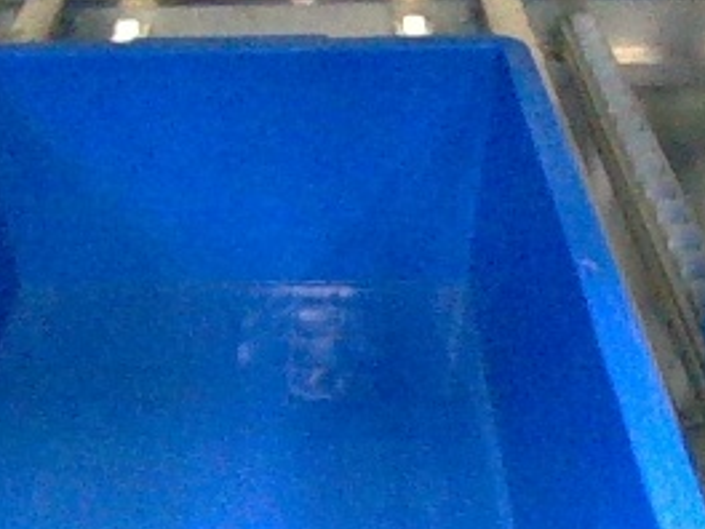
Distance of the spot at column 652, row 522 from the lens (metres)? 0.351
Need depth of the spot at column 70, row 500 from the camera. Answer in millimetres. 574
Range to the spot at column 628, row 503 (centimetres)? 37.7
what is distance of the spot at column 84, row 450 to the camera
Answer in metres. 0.613
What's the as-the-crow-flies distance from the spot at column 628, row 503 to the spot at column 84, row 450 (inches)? 13.8
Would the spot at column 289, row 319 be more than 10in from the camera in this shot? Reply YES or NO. YES
